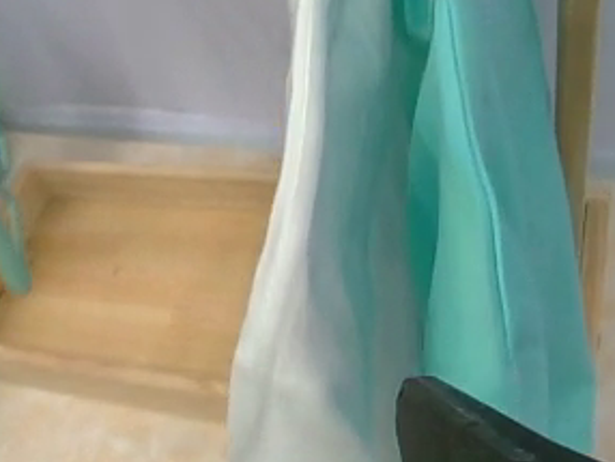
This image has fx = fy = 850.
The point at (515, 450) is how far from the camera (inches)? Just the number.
4.4

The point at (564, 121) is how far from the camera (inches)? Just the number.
17.5

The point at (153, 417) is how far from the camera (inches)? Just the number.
28.6

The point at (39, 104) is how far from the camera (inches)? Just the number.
40.4

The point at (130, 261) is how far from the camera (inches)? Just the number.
33.0

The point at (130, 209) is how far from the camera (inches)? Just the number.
34.6

